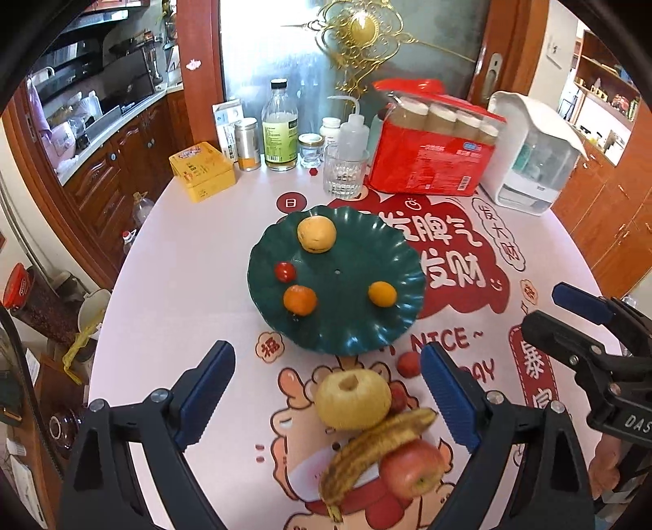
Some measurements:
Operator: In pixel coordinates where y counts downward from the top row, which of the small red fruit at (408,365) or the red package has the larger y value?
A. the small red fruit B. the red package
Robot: A
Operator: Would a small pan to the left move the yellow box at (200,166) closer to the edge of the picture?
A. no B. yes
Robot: A
